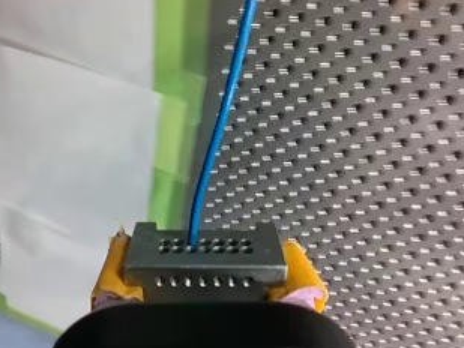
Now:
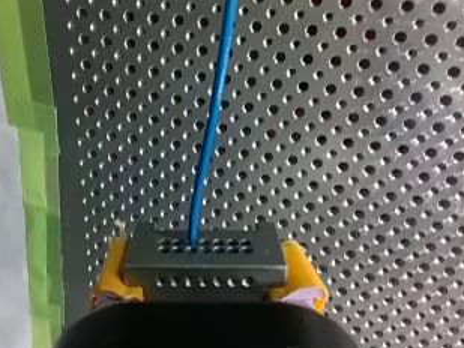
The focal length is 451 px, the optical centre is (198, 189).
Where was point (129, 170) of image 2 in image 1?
[269, 148]
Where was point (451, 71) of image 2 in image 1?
out of view
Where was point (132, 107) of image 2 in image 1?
[286, 86]
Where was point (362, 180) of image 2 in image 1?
out of view
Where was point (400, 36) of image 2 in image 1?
out of view
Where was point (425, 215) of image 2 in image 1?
out of view
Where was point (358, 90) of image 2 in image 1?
out of view
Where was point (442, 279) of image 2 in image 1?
out of view
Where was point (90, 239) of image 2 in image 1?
[214, 209]
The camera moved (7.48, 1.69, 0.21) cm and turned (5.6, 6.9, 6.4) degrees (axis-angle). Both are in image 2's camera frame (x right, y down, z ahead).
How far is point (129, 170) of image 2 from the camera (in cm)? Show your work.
Same point in image 1: (269, 148)
Lens distortion: small
With the camera's turn undone = (269, 148) rotated by (-5.6, -6.9, -6.4) degrees = (212, 188)
Disparity in x = 212 - 129 = 83 px
Pixels from centre = 212 - 198 = 14 px
Depth = (focal length * move right - pixels from centre * move ahead) / disparity = (451 * 7.48 - 14 * 0.21) / 83 = (3373.48 - 2.94) / 83 = 3370.54 / 83 = 40.6 cm
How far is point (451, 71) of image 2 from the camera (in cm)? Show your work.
Same point in image 1: out of view, so can't triangulate
Depth ≈ 31.9 cm
